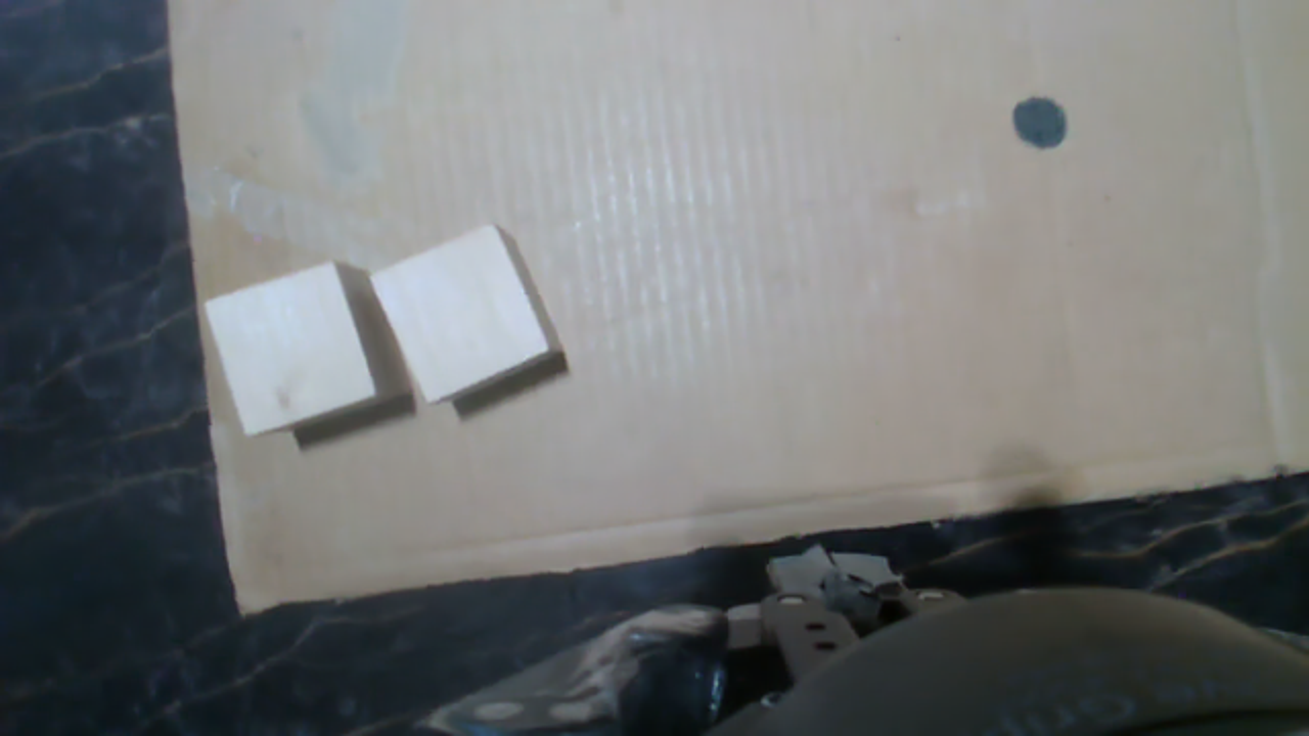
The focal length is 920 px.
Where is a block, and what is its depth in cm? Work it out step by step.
Position in the image: (311, 360)
Opposite edges: (285, 276), (327, 415)
Size in the image = √((327 - 285)² + (415 - 276)²) = 145 px
Physical size ≈ 5.2 cm
Distance from the camera = focal length × physical size / size in the image = 920 × 5.2 / 145 = 33.0 cm
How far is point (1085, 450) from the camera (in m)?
0.382
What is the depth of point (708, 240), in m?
0.382
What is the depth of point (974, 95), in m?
0.385
